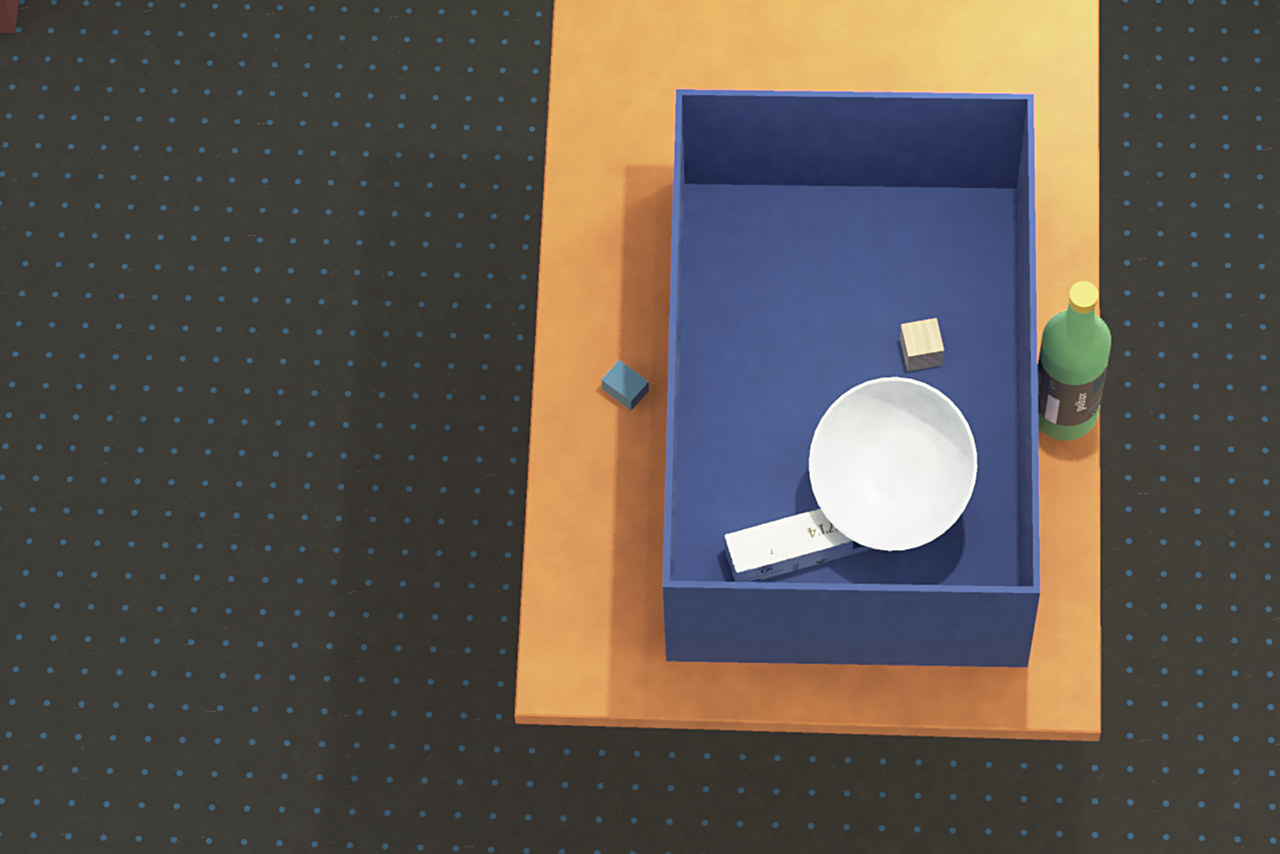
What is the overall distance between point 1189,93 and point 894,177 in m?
1.20

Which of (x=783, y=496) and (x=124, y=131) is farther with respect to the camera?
(x=124, y=131)

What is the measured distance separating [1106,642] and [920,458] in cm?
102.7

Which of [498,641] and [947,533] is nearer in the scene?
[947,533]

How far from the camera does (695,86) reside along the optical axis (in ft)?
16.74

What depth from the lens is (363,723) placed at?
18.845 feet

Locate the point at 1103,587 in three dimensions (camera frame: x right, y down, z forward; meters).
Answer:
(0.619, 0.214, 5.800)

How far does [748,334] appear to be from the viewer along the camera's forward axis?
4967 millimetres

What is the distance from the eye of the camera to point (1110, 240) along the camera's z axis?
6011 millimetres

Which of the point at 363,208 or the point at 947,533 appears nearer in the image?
the point at 947,533

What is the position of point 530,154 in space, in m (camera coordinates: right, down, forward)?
(-0.153, -0.382, 6.085)

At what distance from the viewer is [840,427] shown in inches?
189.80

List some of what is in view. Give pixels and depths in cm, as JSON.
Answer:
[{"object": "bowl", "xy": [893, 463], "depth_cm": 483.0}]

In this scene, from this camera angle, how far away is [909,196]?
16.517 ft

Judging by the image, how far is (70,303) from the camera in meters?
6.01

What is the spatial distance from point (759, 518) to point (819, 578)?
9.9 cm

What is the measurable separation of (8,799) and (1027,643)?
1.61 meters

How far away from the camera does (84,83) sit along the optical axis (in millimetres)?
6147
